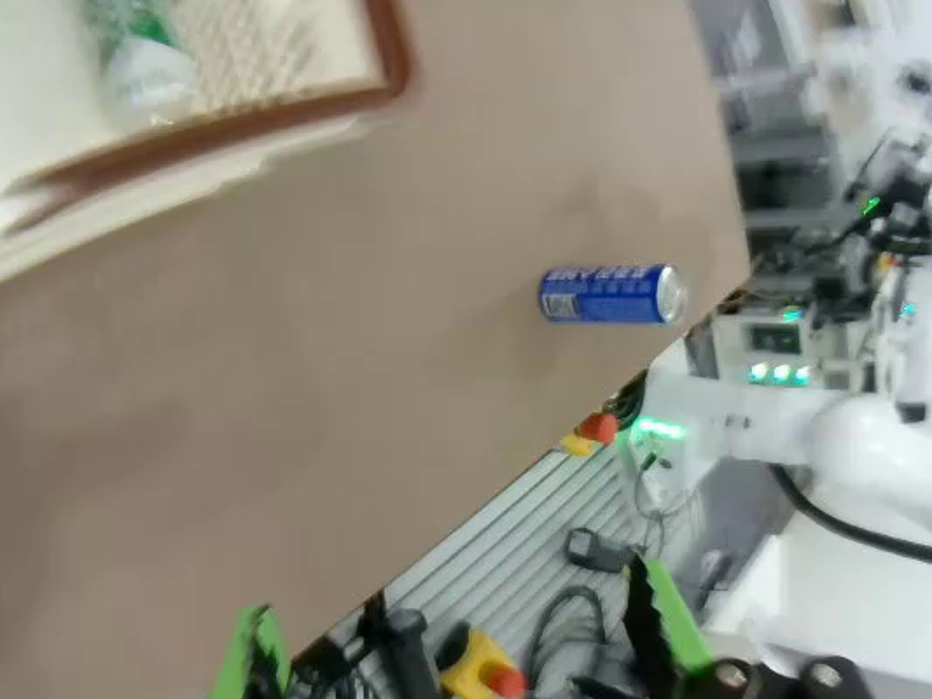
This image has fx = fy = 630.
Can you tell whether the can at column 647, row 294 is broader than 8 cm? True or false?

False

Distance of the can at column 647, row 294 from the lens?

I'd estimate 49.7 cm.

